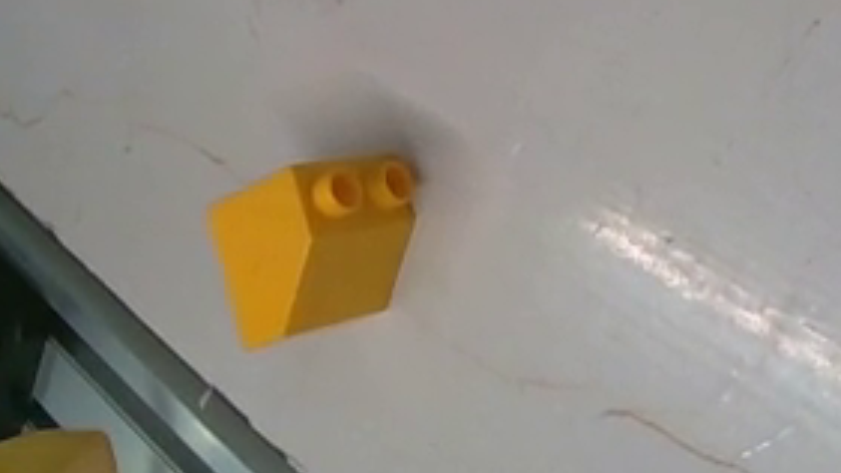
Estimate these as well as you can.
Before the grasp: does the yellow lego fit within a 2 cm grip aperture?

Nope.

